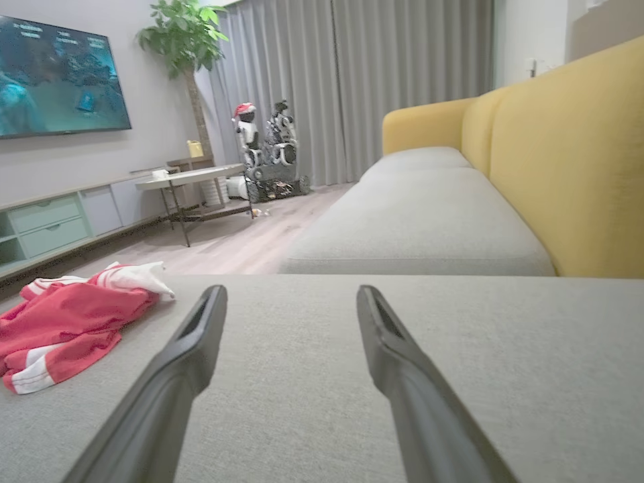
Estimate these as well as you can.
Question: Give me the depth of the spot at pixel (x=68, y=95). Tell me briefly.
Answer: Along the camera's viewing axis, the spot at pixel (x=68, y=95) is 2.23 metres out.

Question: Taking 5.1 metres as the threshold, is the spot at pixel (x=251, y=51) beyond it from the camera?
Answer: nope

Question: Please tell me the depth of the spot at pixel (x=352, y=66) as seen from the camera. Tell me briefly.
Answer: Measured from the camera, the spot at pixel (x=352, y=66) is 3.57 metres away.

